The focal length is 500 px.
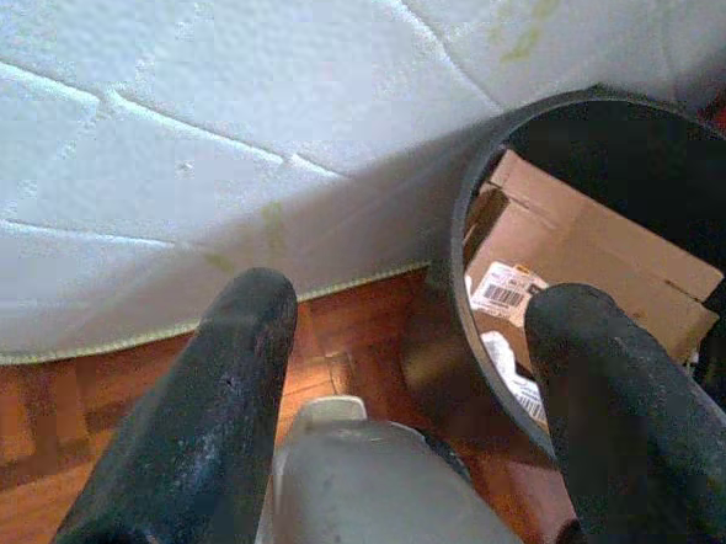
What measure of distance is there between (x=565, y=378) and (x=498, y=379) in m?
0.205

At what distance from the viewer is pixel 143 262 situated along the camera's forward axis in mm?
358

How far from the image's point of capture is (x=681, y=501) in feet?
0.184

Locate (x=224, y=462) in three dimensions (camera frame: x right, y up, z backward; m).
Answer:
(-0.016, -0.022, -0.059)

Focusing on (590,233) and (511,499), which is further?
(511,499)

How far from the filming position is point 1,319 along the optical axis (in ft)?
1.191

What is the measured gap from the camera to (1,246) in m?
0.279

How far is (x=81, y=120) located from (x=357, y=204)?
0.217 metres

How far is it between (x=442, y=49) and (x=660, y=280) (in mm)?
290

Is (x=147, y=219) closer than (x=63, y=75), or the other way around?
(x=63, y=75)

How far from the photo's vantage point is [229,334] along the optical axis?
0.242 ft

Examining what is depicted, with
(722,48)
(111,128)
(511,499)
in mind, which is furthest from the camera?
(511,499)

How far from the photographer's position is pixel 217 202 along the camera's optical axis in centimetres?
32.0

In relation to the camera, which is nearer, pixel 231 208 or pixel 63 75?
pixel 63 75

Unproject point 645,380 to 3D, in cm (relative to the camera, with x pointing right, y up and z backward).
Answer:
(3.8, -1.5, -6.6)

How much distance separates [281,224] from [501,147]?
17.1cm

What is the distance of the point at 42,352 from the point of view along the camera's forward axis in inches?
18.18

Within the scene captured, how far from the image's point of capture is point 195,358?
6.8cm

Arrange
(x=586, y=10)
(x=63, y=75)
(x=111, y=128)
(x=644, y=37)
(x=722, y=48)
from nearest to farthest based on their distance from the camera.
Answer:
1. (x=63, y=75)
2. (x=111, y=128)
3. (x=586, y=10)
4. (x=644, y=37)
5. (x=722, y=48)

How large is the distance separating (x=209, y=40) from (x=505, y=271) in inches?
12.46

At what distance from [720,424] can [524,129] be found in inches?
12.93

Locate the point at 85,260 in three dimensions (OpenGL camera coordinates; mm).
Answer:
(-178, 7, -326)

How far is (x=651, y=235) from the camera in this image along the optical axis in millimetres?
419
